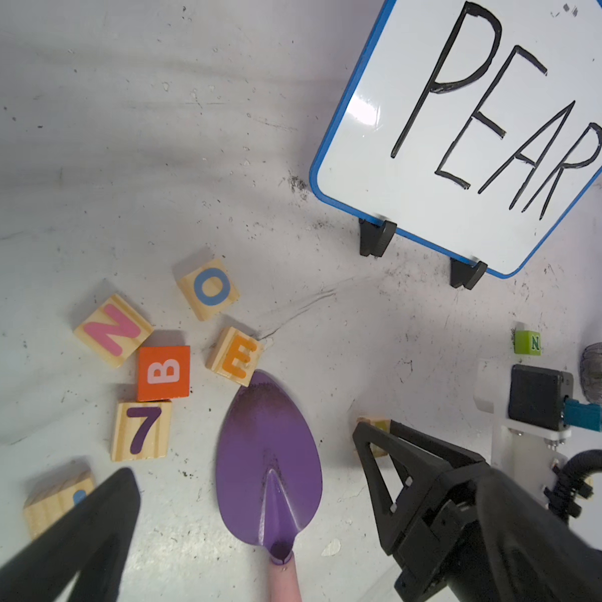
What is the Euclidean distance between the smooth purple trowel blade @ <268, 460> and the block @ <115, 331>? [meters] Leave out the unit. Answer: 0.123
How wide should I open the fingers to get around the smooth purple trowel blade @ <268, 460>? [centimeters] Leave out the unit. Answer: 7.9
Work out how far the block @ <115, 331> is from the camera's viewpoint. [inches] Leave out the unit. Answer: 7.6
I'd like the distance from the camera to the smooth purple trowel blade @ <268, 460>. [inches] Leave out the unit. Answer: 8.9
